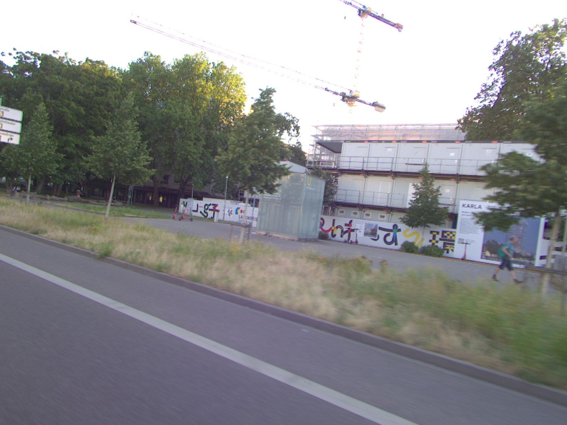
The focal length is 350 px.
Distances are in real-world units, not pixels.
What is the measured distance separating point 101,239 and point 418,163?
2499cm

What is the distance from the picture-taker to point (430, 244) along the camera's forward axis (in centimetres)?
2620

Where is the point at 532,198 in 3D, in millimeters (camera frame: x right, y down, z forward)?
(4705, -259, 6630)

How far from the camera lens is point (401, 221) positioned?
2558 centimetres

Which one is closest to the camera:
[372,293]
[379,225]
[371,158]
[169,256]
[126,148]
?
[372,293]

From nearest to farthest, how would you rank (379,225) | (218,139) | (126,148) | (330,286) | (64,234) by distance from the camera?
(330,286) < (64,234) < (126,148) < (379,225) < (218,139)

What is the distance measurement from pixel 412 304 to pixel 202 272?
4354 mm

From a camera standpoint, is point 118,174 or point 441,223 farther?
point 441,223

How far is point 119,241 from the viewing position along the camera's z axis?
10.2 metres

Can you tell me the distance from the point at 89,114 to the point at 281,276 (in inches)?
1830

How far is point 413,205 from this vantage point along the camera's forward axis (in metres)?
24.6

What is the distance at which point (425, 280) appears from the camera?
31.1 ft

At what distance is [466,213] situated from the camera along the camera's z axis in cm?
2501

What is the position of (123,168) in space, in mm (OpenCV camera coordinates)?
(-7700, -2058, 16894)

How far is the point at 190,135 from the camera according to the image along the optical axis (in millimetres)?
50419

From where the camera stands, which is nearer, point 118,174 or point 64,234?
point 64,234

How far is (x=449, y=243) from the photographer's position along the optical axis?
25526 millimetres

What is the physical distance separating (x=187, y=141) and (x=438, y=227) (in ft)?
115

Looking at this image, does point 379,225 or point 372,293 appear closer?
point 372,293

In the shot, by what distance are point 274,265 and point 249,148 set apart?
478cm

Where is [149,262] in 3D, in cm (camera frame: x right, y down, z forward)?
(-310, 112, 804)

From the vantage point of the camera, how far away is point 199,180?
51.8 m

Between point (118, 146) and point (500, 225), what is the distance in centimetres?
1612
